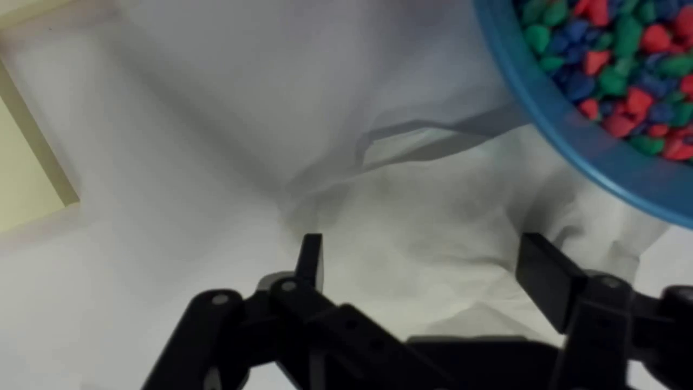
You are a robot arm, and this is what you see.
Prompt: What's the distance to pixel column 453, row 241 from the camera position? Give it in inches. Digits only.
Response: 6.9

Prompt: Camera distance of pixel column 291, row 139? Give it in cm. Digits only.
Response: 16.9

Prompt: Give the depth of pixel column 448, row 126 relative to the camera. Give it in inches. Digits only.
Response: 6.3

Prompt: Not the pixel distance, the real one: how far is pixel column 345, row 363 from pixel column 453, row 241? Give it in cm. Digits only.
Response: 10.4

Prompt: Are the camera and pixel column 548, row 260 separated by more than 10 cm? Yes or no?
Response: yes

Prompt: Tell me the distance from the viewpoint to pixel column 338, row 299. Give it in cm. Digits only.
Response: 18.9

